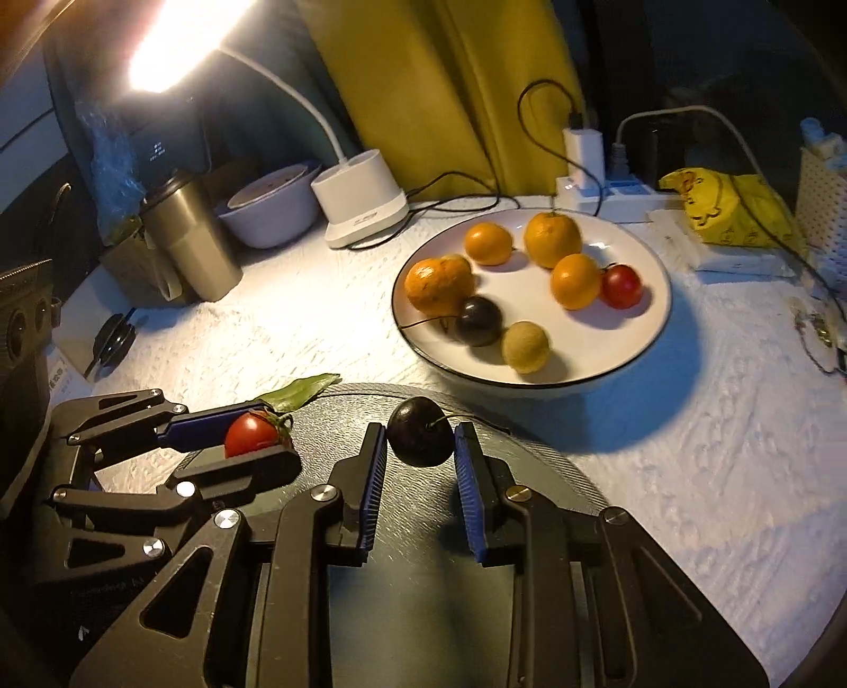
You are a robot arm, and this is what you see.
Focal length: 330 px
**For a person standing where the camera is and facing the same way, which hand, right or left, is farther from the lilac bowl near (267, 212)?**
Right.

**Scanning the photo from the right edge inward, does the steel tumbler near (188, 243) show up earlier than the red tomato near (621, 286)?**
No.

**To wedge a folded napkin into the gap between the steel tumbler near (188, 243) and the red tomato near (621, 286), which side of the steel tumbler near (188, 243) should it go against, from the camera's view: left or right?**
Right.

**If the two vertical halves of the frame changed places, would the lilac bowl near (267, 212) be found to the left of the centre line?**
No.

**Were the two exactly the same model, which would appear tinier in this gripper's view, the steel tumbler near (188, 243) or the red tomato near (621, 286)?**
The steel tumbler.

